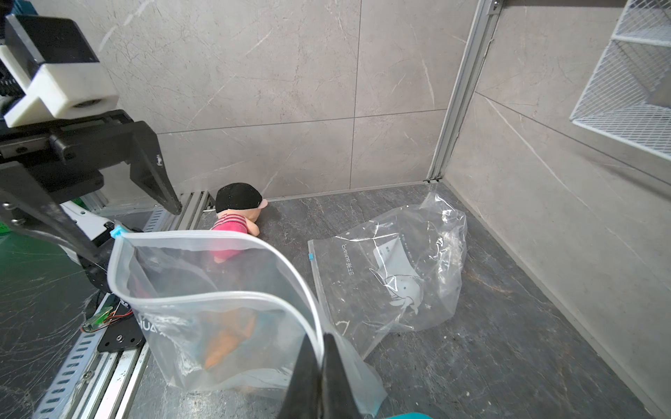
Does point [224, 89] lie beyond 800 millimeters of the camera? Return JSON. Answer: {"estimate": false}
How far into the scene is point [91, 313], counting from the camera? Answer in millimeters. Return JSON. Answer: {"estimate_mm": 434}
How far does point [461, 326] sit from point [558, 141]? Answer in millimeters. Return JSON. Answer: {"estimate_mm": 351}
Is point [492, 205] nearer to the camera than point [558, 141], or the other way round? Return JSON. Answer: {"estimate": "point [558, 141]"}
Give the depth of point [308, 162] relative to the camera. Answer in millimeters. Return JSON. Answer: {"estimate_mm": 694}
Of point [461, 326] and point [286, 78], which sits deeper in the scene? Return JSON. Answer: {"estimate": "point [286, 78]"}
